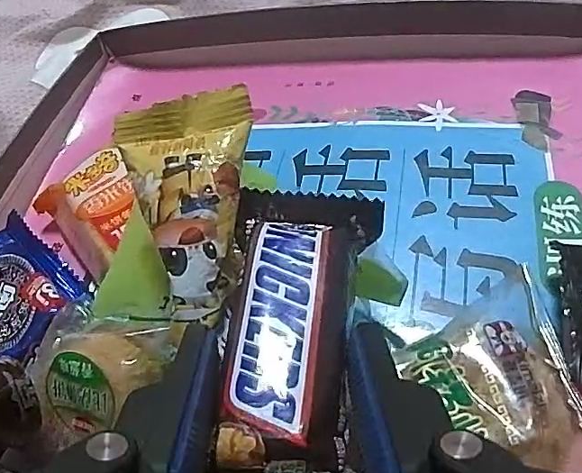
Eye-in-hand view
I'm trying to figure out if the surface at (68, 77) or the surface at (268, 165) is closer to the camera. Which? Answer: the surface at (268, 165)
How far do you reckon the surface at (389, 31) is from the surface at (397, 232)? I need it in centimeters. Round it. Answer: approx. 11cm
For my depth test, please say which of the surface at (397, 232) and the surface at (287, 93) is the farther object. Answer: the surface at (287, 93)
Looking at this photo, what's the depth of the surface at (82, 95)? I need it in centimeters. Round it. Answer: approx. 27cm
how far away is the surface at (389, 31) from the camera in this shot
I need it in centimeters. Round it. Answer: approx. 25cm
Compute the depth of the surface at (513, 13) in camera coordinates. I need it in centimeters. Round it. Answer: approx. 23cm
how far is it the surface at (68, 77) to the surface at (513, 13)
I need it in centimeters. Round it. Answer: approx. 22cm
